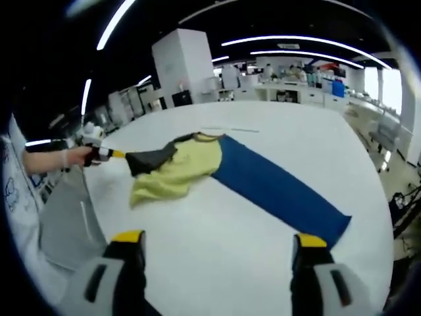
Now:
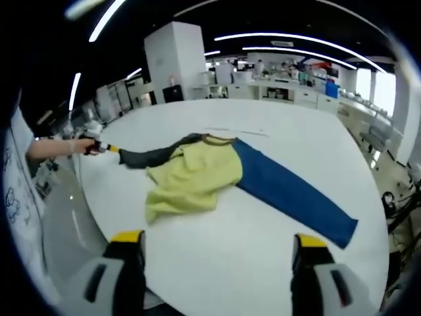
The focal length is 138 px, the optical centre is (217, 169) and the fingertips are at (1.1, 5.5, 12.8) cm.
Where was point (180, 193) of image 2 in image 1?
[157, 180]
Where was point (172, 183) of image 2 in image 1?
[156, 174]
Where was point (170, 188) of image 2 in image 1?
[151, 177]
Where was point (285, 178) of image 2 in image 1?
[265, 170]
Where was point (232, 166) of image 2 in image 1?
[212, 159]
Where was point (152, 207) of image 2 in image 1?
[135, 193]
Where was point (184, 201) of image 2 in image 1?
[159, 187]
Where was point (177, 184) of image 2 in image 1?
[159, 174]
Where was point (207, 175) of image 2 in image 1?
[187, 167]
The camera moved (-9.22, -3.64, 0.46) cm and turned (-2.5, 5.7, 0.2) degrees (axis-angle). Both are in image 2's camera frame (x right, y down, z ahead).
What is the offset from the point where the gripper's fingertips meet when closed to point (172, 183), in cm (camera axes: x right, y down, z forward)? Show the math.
In image 1: (156, 174)
Lens distortion: too large to triangulate
Estimated depth ≈ 35.3 cm
Right of the camera ≈ -11.8 cm
Down from the camera ≈ 3.8 cm
From the fingertips = (right, down, depth) − fingertips = (-11.8, 3.8, 35.3) − (1.1, 5.5, 12.8) = (-12.9, -1.7, 22.5) cm
Is that point where the fingertips would close? no
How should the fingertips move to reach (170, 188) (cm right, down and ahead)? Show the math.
In image 1: (151, 177)
Lens distortion: too large to triangulate
Estimated depth ≈ 32.6 cm
Right of the camera ≈ -11.7 cm
Down from the camera ≈ 4.8 cm
From the fingertips = (right, down, depth) − fingertips = (-11.7, 4.8, 32.6) − (1.1, 5.5, 12.8) = (-12.8, -0.7, 19.8) cm
Is that point where the fingertips would close? no
